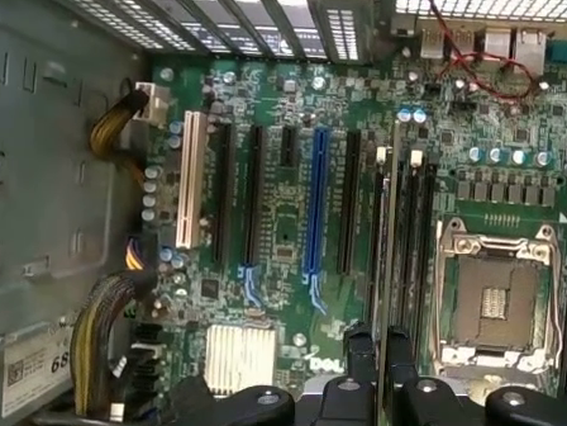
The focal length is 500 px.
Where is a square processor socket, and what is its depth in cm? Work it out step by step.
Position in the image: (496, 288)
Opposite edges: (492, 349), (500, 258)
Apparent size = sqrt((500 - 492)^2 + (349 - 258)^2) = 91 px
Physical size ≈ 5.7 cm
Distance = focal length * physical size / apparent size = 500 * 5.7 / 91 = 31.3 cm
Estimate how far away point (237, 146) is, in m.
0.323
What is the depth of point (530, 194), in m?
0.305
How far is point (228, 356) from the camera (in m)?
0.317
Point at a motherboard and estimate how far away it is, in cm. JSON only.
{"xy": [322, 198], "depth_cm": 31.4}
